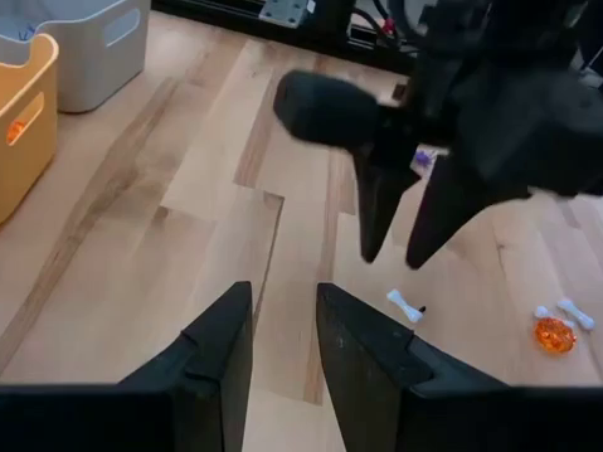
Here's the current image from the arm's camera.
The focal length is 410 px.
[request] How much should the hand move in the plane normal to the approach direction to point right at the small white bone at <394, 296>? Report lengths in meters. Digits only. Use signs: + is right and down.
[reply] (0.087, 0.081)
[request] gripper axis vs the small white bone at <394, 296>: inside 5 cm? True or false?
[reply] False.
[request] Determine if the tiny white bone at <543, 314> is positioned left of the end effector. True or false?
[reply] False.
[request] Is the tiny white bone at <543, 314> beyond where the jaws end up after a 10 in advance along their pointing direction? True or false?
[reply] False.
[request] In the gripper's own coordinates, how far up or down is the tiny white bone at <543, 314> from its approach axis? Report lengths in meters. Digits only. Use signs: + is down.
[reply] 0.097
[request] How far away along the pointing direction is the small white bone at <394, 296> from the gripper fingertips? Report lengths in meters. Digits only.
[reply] 0.146
